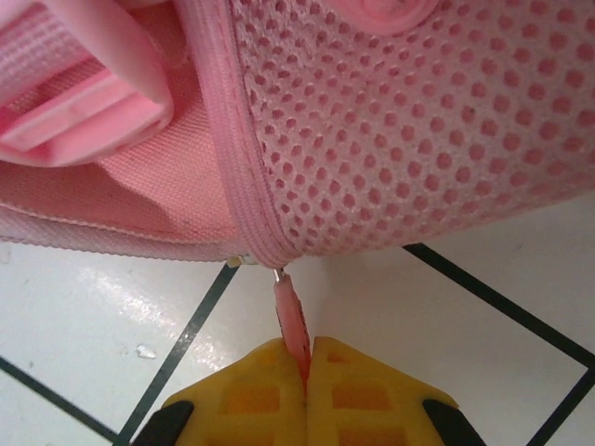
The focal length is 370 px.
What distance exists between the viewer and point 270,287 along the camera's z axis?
0.341 ft

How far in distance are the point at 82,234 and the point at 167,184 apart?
0.062ft

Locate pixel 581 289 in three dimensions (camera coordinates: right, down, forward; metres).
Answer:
(0.076, 0.017, 0.097)

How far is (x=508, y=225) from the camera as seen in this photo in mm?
97

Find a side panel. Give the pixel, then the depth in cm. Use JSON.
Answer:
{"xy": [418, 139], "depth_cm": 5.7}

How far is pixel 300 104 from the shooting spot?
0.064 metres

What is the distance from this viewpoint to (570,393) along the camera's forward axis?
0.329 feet

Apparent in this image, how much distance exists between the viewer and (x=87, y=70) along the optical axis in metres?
0.059

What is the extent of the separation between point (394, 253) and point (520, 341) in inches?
1.67

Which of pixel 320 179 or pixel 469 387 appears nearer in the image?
pixel 320 179

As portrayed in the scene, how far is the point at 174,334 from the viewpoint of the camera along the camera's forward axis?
4.24 inches

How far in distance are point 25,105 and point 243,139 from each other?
36 millimetres

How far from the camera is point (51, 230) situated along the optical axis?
6.9 cm

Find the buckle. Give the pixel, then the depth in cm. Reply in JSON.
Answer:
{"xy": [84, 93], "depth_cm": 5.8}

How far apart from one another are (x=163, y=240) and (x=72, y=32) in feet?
0.125

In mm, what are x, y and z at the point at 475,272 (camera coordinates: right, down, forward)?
(48, 12, 99)

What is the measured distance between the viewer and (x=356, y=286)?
0.102 m

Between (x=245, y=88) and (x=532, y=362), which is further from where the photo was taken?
(x=532, y=362)
